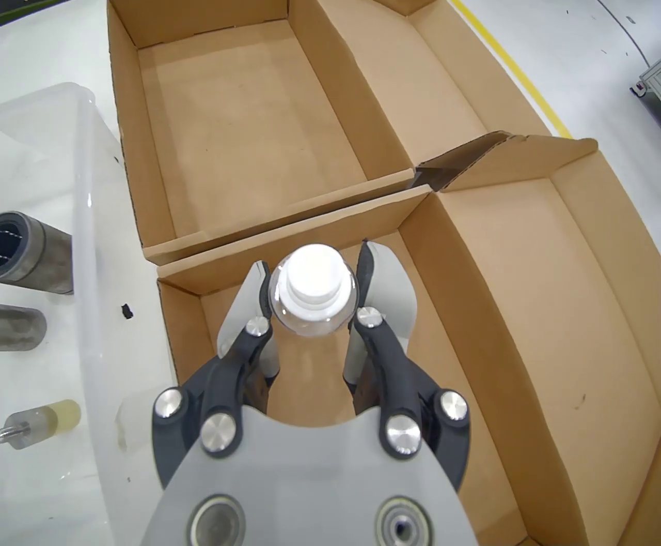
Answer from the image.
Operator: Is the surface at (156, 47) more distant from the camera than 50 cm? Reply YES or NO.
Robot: NO.
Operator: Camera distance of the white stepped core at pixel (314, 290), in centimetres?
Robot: ~10 cm.
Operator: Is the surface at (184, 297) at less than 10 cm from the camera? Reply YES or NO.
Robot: NO.
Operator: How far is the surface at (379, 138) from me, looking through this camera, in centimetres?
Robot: ~22 cm.
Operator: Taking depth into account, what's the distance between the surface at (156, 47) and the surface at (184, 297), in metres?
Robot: ~0.33 m.
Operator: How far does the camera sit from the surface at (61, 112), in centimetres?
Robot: ~17 cm.
